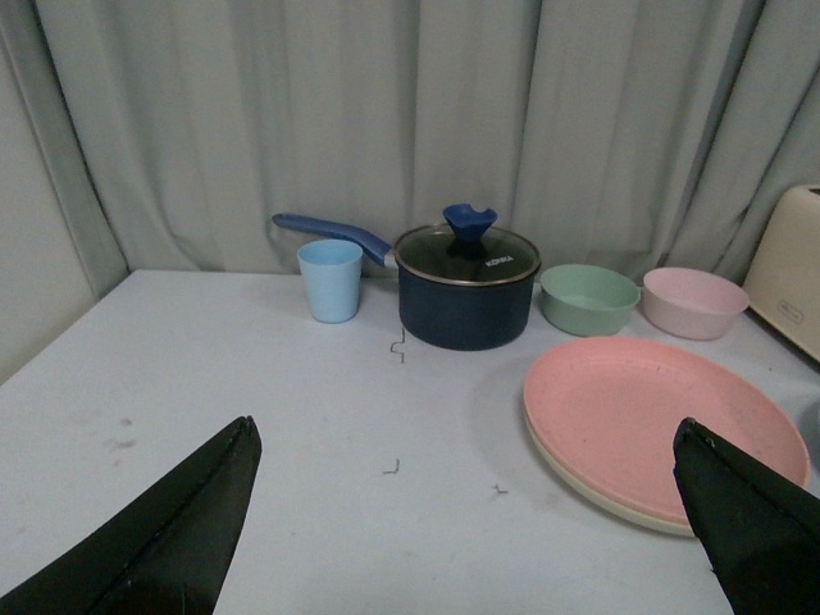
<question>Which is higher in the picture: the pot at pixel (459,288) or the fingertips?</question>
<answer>The pot at pixel (459,288) is higher in the picture.</answer>
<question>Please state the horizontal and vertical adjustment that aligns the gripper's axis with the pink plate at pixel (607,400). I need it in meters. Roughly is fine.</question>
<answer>You'd move 0.18 m to the right and 0.25 m down.</answer>
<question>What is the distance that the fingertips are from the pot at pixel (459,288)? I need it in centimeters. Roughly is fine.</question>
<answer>approx 44 cm</answer>
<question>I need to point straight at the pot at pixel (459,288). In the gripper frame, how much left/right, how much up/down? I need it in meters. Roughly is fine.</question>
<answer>The alignment correction needed for the pot at pixel (459,288) in the end effector's frame is 0.04 m to the right and 0.17 m down.</answer>
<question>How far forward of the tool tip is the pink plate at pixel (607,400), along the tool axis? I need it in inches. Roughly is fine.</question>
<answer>The pink plate at pixel (607,400): 12 in.</answer>
